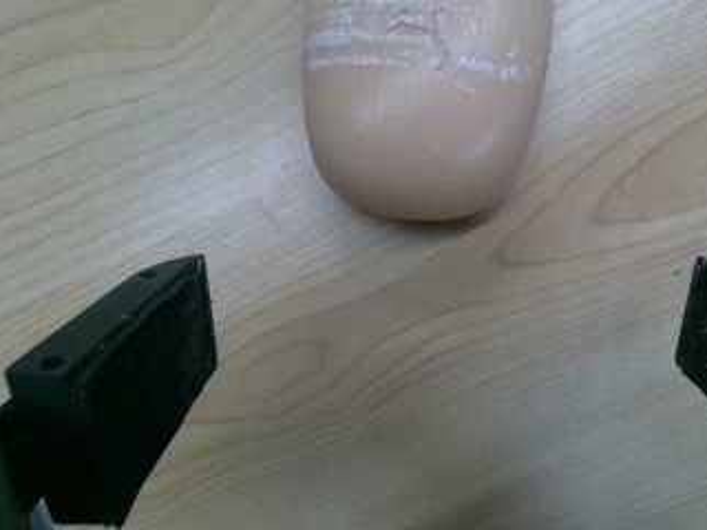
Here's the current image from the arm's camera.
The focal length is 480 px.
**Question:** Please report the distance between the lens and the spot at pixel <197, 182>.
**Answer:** Around 138 mm.

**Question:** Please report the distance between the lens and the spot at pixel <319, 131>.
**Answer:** Around 111 mm.

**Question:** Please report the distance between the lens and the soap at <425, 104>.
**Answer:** Around 103 mm.

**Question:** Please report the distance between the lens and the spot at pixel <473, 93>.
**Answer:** Around 102 mm.

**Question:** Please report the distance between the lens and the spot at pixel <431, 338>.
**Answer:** Around 130 mm.

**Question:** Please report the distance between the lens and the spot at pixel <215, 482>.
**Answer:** Around 140 mm.

